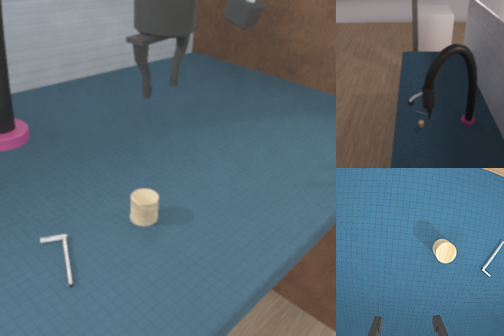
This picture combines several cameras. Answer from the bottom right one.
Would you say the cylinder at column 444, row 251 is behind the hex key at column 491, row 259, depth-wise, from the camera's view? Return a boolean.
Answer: false
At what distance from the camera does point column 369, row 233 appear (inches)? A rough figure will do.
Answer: 9 inches
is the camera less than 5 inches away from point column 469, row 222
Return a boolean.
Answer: false
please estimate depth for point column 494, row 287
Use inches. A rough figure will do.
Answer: 12 inches
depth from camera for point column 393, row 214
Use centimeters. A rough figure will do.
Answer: 23 centimeters
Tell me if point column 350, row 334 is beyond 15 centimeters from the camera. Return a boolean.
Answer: true
